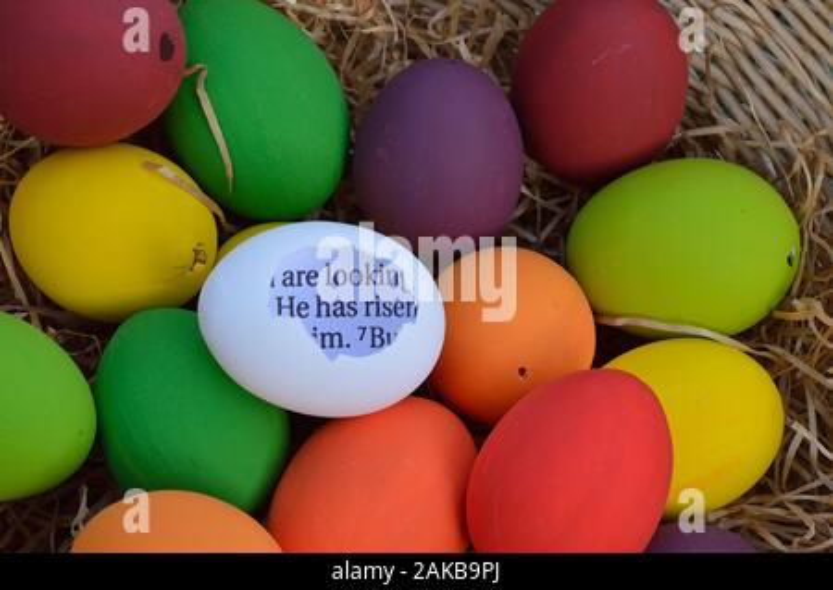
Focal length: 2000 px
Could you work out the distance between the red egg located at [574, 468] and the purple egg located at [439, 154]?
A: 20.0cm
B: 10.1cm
B
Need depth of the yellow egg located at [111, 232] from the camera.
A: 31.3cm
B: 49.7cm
B
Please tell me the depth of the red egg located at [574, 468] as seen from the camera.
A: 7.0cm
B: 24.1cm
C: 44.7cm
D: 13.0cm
C
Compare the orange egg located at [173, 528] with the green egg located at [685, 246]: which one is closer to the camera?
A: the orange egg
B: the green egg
A
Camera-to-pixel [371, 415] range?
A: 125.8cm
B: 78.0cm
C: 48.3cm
C
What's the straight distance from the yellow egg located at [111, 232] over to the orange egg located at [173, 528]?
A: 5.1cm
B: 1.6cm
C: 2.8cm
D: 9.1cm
D
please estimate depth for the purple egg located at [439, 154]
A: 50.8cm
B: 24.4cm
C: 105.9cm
A
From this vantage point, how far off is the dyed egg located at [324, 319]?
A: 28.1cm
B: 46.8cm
B
